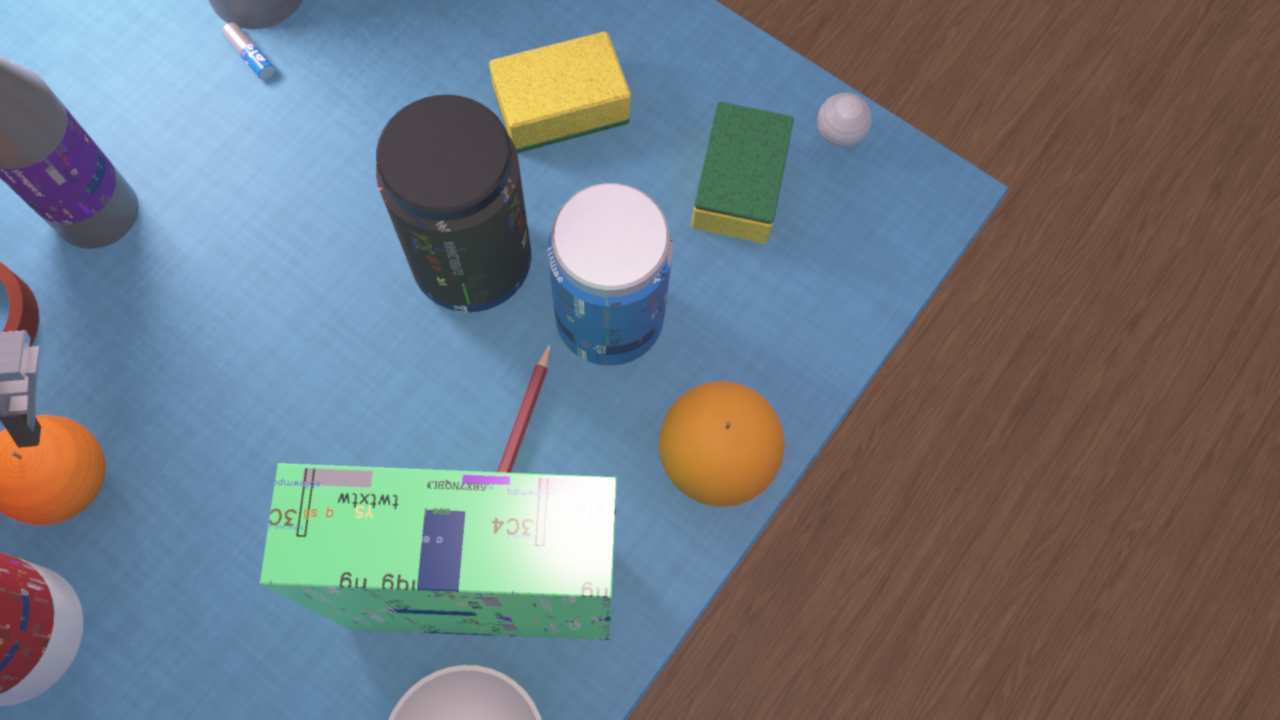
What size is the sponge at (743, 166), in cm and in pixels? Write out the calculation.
Physical span: about 9.4 cm
Endpoints: (729, 235), (755, 109)
Apparent span = sqrt((755 - 729)^2 + (235 - 109)^2) = 129 px
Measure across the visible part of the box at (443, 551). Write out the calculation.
Physical span: about 16.5 cm
Endpoints: (266, 544), (612, 558)
Apparent span = sqrt((612 - 266)^2 + (558 - 544)^2) = 346 px
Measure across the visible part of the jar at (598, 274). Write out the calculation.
Physical span: about 7.2 cm
Endpoints: (550, 274), (669, 274)
Apparent span = 669 - 550 = 119 px
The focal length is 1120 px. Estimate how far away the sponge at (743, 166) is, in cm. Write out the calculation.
Distance = focal length * physical span / apparent span = 1120 * 9.4 / 129 = 81.6 cm
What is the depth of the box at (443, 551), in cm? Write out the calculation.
Distance = focal length * physical span / apparent span = 1120 * 16.5 / 346 = 53.4 cm
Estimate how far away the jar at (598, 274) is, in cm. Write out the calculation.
Distance = focal length * physical span / apparent span = 1120 * 7.2 / 119 = 67.8 cm
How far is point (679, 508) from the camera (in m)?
0.751
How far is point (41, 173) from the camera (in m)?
0.705
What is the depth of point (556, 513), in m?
0.544
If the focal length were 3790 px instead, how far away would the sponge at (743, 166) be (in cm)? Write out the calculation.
Distance = focal length * physical span / apparent span = 3790 * 9.4 / 129 = 276.2 cm
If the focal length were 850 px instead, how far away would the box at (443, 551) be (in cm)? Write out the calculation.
Distance = focal length * physical span / apparent span = 850 * 16.5 / 346 = 40.5 cm
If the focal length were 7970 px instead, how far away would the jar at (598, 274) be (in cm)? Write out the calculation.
Distance = focal length * physical span / apparent span = 7970 * 7.2 / 119 = 482.2 cm
